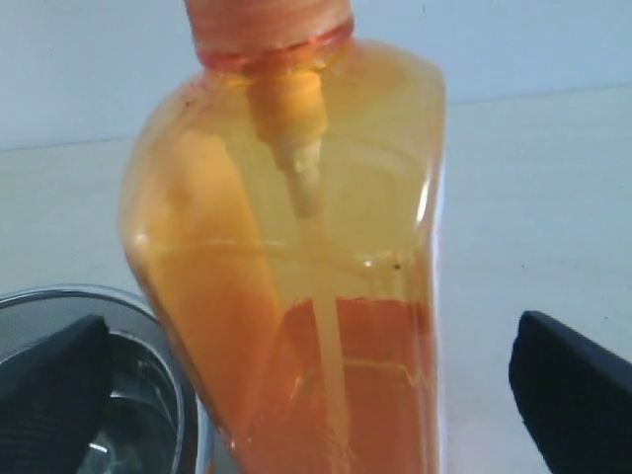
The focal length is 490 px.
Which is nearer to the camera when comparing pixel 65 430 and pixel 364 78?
pixel 65 430

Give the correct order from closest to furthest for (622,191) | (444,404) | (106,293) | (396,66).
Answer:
1. (444,404)
2. (106,293)
3. (622,191)
4. (396,66)

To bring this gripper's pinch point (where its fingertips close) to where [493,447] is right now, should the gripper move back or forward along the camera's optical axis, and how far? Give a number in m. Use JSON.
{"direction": "back", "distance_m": 0.055}

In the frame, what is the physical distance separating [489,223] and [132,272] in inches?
11.05

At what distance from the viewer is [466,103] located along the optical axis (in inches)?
20.46

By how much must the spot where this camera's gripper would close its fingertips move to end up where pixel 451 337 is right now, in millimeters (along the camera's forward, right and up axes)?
(179, 84, -41)

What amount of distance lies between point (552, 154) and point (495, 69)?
0.378ft

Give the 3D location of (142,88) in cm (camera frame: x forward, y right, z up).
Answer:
(53.5, -18.8, 14.3)

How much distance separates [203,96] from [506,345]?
388 millimetres

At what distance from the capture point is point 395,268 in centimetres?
33.9

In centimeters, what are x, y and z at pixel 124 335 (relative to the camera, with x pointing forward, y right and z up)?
(25.3, -9.8, -6.0)

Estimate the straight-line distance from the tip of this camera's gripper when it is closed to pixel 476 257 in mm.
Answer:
255

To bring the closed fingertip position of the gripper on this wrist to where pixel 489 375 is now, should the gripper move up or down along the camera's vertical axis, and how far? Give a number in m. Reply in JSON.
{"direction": "down", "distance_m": 0.056}

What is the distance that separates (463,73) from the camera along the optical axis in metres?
0.496

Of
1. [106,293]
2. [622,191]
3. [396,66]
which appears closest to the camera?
[106,293]

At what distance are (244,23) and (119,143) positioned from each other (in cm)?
21.5

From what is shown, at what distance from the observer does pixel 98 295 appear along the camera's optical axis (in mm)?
266

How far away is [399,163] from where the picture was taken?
42.1 centimetres

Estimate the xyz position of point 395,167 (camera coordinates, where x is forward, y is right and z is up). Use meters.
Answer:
(0.418, 0.070, 0.044)

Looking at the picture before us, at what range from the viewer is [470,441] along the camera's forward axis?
68 millimetres

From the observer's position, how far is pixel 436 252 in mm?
359

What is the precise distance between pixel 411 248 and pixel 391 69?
0.231 m

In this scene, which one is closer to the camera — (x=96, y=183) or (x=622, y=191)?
(x=622, y=191)

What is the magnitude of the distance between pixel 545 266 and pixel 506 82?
0.243m

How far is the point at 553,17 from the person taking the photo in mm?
453

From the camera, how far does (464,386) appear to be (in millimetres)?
84

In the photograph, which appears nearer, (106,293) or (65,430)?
(65,430)
